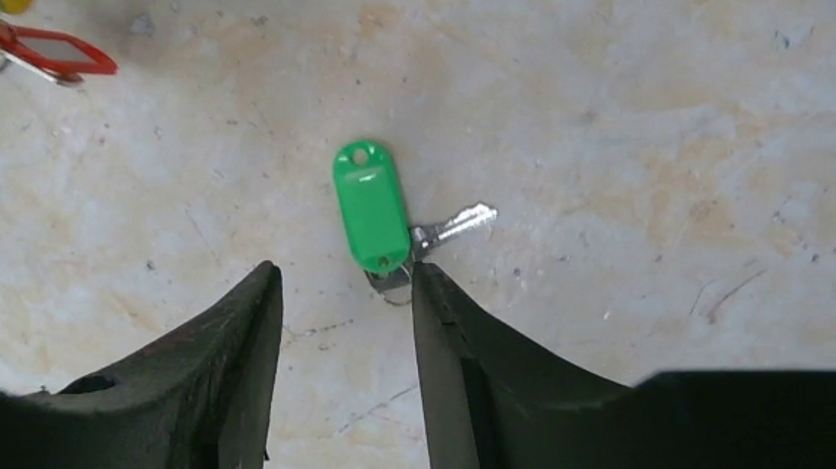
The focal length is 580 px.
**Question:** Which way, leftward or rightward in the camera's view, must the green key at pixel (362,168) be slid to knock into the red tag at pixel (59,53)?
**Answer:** leftward

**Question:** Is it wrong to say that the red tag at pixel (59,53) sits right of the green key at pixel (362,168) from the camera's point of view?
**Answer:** yes

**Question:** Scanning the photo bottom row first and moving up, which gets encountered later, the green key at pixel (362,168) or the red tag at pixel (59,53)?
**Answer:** the red tag

